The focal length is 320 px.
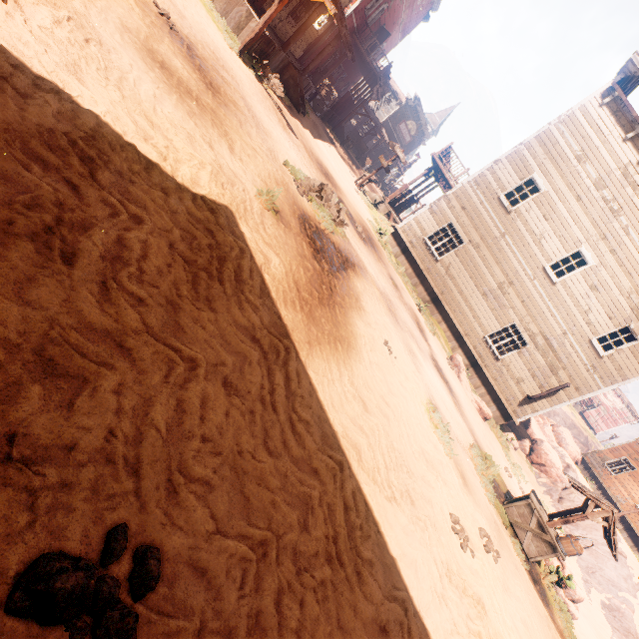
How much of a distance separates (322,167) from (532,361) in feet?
45.2

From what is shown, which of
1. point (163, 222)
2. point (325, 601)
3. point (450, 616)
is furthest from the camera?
point (450, 616)

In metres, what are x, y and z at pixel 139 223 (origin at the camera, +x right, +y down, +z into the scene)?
(-1.59, -0.85, 2.81)

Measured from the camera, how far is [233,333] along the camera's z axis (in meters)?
3.05

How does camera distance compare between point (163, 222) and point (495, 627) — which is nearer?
point (163, 222)

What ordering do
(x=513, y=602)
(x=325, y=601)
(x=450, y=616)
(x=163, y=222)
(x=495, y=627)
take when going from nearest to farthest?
(x=325, y=601), (x=163, y=222), (x=450, y=616), (x=495, y=627), (x=513, y=602)

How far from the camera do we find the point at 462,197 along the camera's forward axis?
16.0m

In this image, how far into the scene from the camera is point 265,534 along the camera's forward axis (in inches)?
87.7

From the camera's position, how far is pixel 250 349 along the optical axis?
3.13 m

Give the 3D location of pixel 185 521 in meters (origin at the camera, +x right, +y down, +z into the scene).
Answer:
(-0.78, 1.18, 1.86)

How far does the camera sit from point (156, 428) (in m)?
1.99

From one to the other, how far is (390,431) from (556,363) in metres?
14.9

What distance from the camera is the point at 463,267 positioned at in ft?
54.1

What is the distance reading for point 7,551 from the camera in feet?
4.17

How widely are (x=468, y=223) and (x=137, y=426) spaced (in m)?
17.5

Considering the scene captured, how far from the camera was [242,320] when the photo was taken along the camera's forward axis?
3.29m

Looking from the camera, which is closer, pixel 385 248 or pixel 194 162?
pixel 194 162

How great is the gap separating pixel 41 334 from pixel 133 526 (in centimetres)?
114

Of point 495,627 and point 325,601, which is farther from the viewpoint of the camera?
point 495,627

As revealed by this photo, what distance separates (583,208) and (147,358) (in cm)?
1863

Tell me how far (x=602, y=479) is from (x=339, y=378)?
30549 millimetres

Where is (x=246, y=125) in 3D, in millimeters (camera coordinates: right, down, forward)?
(-1651, -4369, 7188)

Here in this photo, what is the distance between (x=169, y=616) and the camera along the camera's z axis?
5.24 feet
